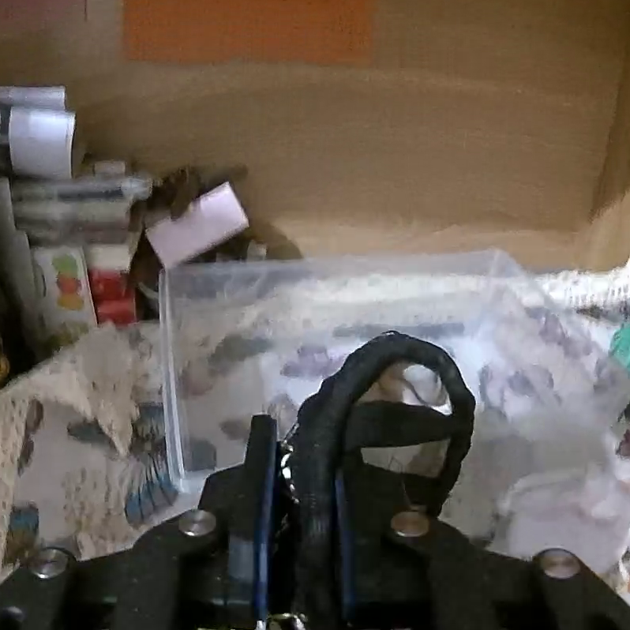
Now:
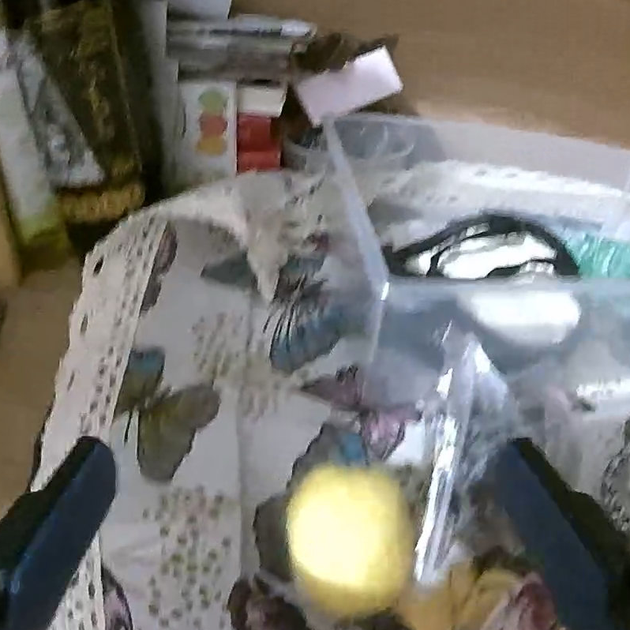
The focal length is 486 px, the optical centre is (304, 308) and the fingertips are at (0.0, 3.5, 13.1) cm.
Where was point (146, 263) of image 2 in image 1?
[18, 427]
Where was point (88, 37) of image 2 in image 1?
out of view
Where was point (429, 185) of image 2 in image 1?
[282, 312]
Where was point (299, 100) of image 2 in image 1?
[151, 245]
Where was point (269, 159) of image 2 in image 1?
[124, 308]
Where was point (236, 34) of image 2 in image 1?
[80, 196]
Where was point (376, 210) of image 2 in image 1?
[227, 349]
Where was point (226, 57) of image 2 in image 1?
[68, 226]
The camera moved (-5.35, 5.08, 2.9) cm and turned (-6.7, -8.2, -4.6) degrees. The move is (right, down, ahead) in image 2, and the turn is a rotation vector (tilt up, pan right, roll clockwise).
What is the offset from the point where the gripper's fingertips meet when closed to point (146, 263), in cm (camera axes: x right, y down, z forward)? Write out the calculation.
In image 1: (18, 427)
Lens distortion: too large to triangulate
Depth ≈ 24.9 cm
Right of the camera ≈ -8.4 cm
Down from the camera ≈ -2.4 cm
From the fingertips = (right, down, depth) − fingertips = (-8.4, -2.4, 24.9) − (0.0, 3.5, 13.1) = (-8.4, -5.9, 11.8) cm
Would closing now pinch that exact spot? no
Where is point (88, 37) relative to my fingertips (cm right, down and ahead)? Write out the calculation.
In image 1: out of view, so can't triangulate
Depth ≈ 17.6 cm
Right of the camera ≈ -9.6 cm
Down from the camera ≈ -12.1 cm
From the fingertips = (right, down, depth) − fingertips = (-9.6, -12.1, 17.6) − (0.0, 3.5, 13.1) = (-9.6, -15.6, 4.5) cm
Would closing now pinch that exact spot? no
